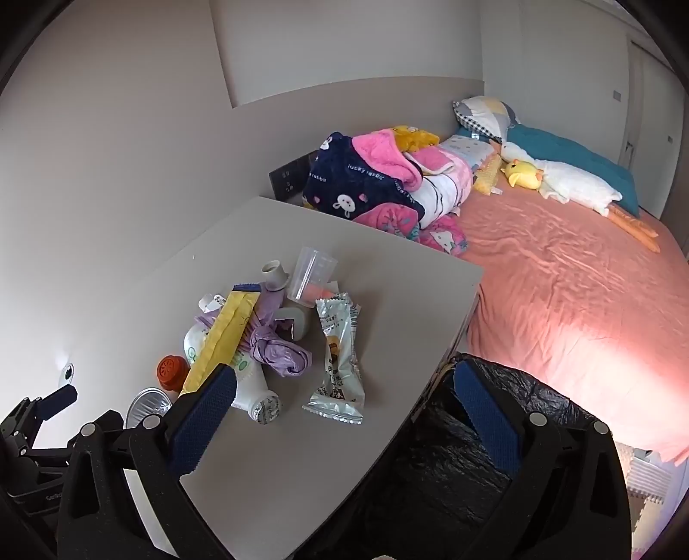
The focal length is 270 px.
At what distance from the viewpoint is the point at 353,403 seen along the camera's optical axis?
207 mm

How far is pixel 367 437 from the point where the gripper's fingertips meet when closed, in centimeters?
12.6

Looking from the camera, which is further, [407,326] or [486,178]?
[486,178]

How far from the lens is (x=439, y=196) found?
68.1cm

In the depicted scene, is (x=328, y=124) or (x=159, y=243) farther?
(x=328, y=124)

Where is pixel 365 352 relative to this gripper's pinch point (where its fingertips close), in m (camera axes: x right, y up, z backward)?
(0.021, -0.028, -0.140)

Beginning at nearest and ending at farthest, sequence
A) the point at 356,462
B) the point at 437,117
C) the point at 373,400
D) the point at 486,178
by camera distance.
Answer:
the point at 356,462
the point at 373,400
the point at 486,178
the point at 437,117

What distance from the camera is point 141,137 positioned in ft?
0.96

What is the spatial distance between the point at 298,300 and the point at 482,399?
217mm

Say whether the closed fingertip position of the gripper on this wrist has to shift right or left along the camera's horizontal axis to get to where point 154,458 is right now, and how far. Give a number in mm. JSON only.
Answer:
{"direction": "left", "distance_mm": 53}

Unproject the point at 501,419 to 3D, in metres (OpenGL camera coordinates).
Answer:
(0.050, -0.041, -0.066)

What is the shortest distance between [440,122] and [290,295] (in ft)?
4.70

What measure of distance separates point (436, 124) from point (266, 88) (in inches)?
42.60

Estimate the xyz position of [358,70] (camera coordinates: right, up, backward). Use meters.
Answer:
(0.042, 0.669, -0.604)

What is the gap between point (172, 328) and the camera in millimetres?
321

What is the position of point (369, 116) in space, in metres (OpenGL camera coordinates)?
(0.083, 0.574, -0.743)

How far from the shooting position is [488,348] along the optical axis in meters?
0.76

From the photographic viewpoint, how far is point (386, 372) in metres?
0.25

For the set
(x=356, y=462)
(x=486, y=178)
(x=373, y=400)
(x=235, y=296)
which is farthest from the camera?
(x=486, y=178)

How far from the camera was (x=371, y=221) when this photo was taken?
49.3 cm

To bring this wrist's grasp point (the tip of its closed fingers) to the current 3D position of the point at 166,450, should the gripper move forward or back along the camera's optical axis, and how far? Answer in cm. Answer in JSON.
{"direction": "back", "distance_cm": 7.4}

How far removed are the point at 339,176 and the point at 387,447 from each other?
52.4 cm

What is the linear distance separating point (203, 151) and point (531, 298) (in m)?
0.89

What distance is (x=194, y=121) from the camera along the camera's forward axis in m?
0.36

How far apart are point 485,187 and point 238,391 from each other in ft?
3.93

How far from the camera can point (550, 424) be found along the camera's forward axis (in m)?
0.06
